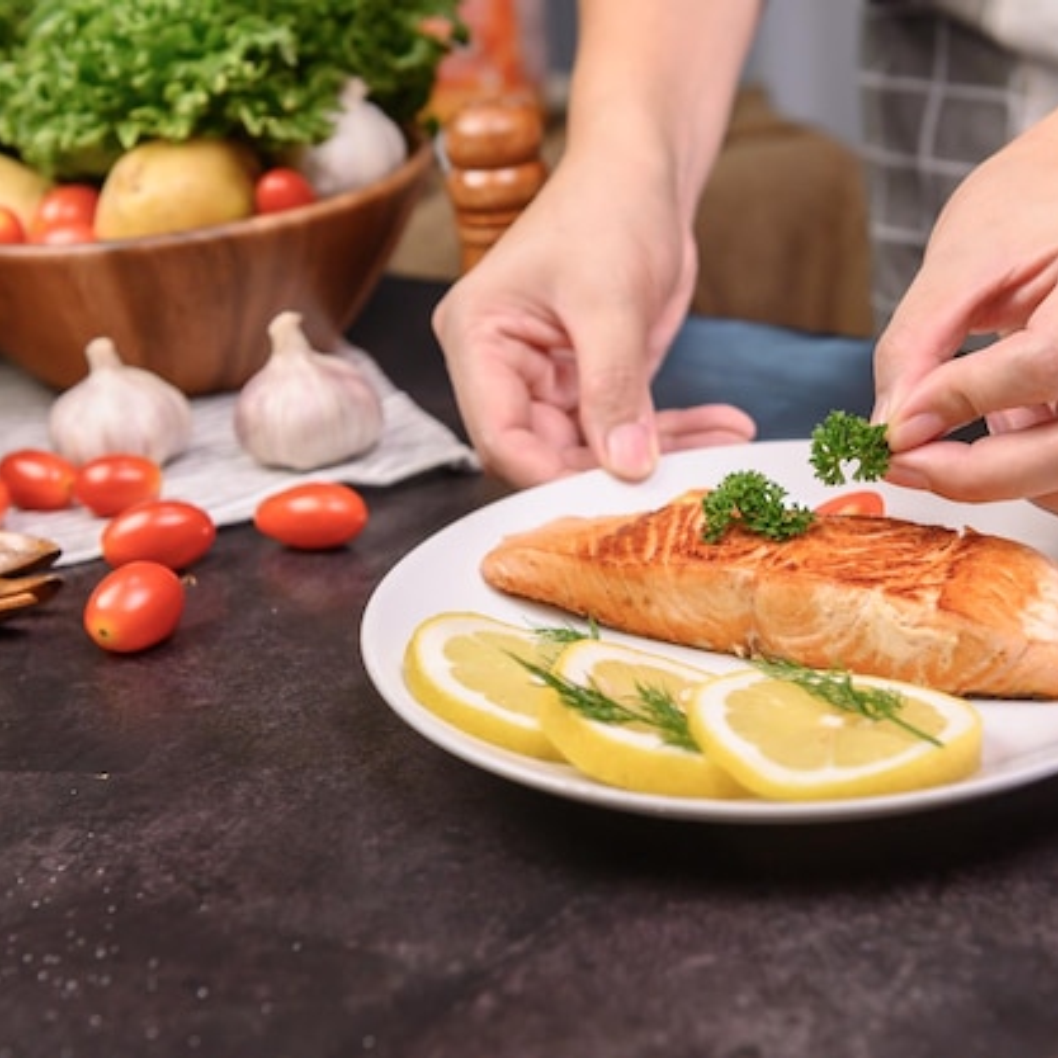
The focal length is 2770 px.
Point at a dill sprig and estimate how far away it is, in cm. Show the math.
Position in the image: (622, 711)
Endpoints: (518, 663), (691, 731)
Apparent size = sqrt((691 - 518)**2 + (731 - 663)**2) = 186 px
Real size ~ 4.7 cm
Depth = focal length * real size / apparent size = 2770 * 4.7 / 186 = 70.0 cm
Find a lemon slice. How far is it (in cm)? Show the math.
Position in the image: (833, 734)
Endpoints: (688, 721), (980, 744)
Apparent size = sqrt((980 - 688)**2 + (744 - 721)**2) = 293 px
Real size ~ 7.1 cm
Depth = focal length * real size / apparent size = 2770 * 7.1 / 293 = 67.1 cm
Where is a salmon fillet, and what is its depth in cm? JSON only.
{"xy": [820, 594], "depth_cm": 75.7}
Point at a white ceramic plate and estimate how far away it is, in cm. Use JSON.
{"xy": [1018, 739], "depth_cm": 71.0}
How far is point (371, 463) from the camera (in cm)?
101.0
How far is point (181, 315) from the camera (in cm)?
107.1
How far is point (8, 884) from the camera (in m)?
0.716
